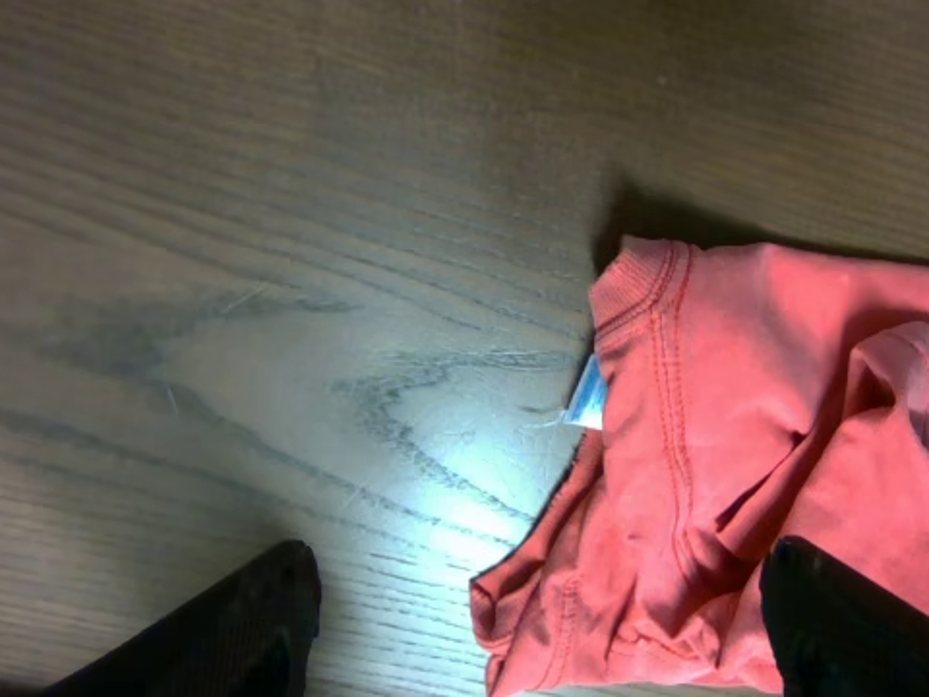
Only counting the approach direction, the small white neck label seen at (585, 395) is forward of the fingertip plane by 13.2 centimeters.
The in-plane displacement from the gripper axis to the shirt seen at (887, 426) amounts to 10.5 centimeters right and 3.3 centimeters down.
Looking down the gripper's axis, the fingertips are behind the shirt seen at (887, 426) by 9.0 centimeters.
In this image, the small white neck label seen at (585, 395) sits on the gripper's right.
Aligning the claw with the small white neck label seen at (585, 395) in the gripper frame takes 1.6 centimeters right and 4.6 centimeters down.
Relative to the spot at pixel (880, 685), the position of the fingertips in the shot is higher.
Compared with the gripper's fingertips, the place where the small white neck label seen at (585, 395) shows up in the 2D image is higher.
